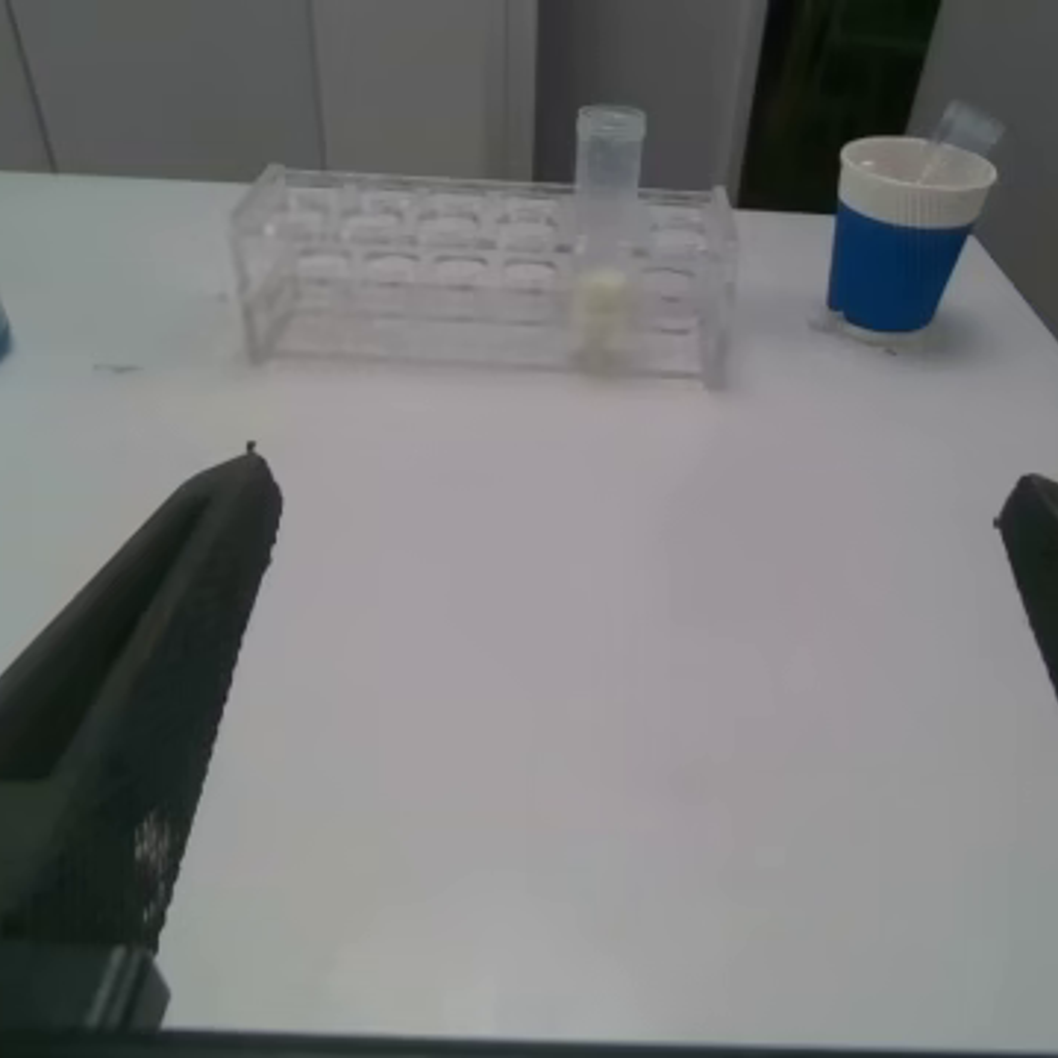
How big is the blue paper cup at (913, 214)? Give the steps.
True span: about 10.2 cm
Edges: (902, 333), (920, 140)
Span in pixels = sqrt((920 - 902)^2 + (333 - 140)^2) = 194 px
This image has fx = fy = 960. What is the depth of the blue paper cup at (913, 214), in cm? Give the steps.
Depth = focal length * true span / span in pixels = 960 * 10.2 / 194 = 50.5 cm
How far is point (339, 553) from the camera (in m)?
0.368
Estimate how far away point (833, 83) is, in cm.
245.8
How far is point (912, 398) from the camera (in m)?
0.476
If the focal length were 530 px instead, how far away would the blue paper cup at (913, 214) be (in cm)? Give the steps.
Depth = focal length * true span / span in pixels = 530 * 10.2 / 194 = 27.9 cm
